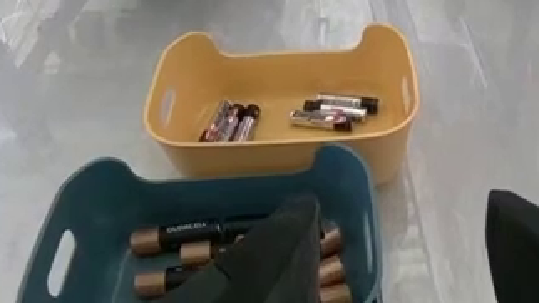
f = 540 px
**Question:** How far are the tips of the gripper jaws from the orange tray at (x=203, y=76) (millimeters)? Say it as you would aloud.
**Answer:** two hundred eighty-six millimetres

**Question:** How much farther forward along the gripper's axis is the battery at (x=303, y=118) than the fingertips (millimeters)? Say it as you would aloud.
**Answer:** two hundred fifty-four millimetres

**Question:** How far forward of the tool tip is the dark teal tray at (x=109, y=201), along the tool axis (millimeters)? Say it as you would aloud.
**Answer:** one hundred sixty-two millimetres

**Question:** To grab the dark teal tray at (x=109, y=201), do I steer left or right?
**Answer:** left

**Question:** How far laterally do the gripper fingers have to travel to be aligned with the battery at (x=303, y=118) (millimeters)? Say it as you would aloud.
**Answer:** forty-three millimetres left

